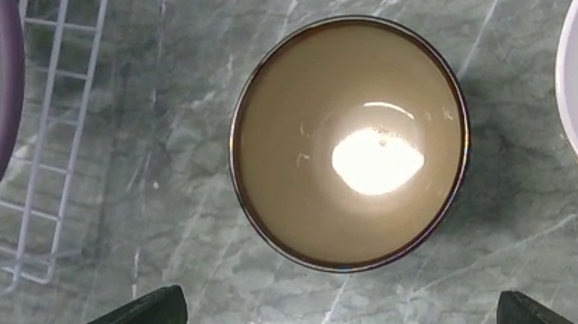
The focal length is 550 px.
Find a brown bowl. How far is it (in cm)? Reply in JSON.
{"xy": [351, 124], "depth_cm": 29.9}
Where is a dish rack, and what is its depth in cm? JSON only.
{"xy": [14, 244], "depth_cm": 39.0}
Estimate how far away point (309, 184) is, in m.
0.289
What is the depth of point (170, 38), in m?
0.342
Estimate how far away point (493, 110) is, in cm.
27.7
